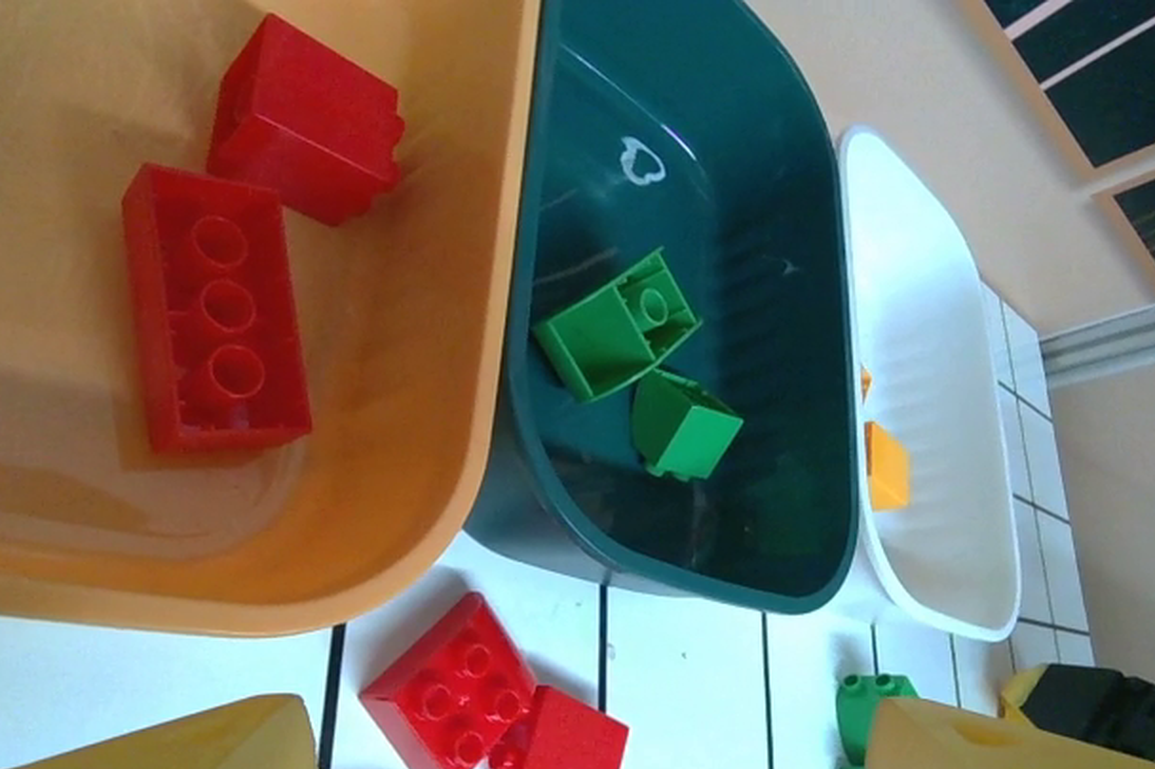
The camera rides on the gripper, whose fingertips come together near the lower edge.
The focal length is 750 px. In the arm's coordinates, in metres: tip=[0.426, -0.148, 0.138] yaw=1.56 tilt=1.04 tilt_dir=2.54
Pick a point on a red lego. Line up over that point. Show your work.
Red lego: pixel (306, 128)
Spot straight below the gripper: (228, 725)
Gap right in the picture ≈ -0.017 m (measured in the arm's xy plane; from this camera angle, the point appears right of the landing spot)
Gap up in the picture ≈ 0.145 m
Picture right, in the arm's axes = (cos(yaw), sin(yaw)) = (cos(1.56), sin(1.56)) = (0.011, 1.000)
Picture up, in the arm's axes = (-sin(yaw), cos(yaw)) = (-1.000, 0.011)
Move = gap right × picture right + gap up × picture up = -0.017 × (0.011, 1.000) + 0.145 × (-1.000, 0.011) = (-0.145, -0.015) m
New position = tip + move = (0.426, -0.148) + (-0.145, -0.015) = (0.281, -0.163) m
Distance to move = √((-0.145)² + (-0.015)²) = 0.146 m
Lined up before moving (within 0.02 m)? 0.146 ≥ 0.02, so no
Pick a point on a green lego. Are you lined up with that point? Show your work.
Green lego: pixel (614, 333)
Spot straight below the gripper: (228, 725)
Gap right in the picture ≈ 0.090 m
Gap up in the picture ≈ 0.124 m
Picture right, in the arm's axes = (cos(yaw), sin(yaw)) = (cos(1.56), sin(1.56)) = (0.011, 1.000)
Picture up, in the arm's axes = (-sin(yaw), cos(yaw)) = (-1.000, 0.011)
Move = gap right × picture right + gap up × picture up = 0.090 × (0.011, 1.000) + 0.124 × (-1.000, 0.011) = (-0.123, 0.091) m
New position = tip + move = (0.426, -0.148) + (-0.123, 0.091) = (0.303, -0.057) m
Distance to move = √((-0.123)² + 0.091²) = 0.153 m
Lined up (within 0.02 m)? 0.153 ≥ 0.02, so no
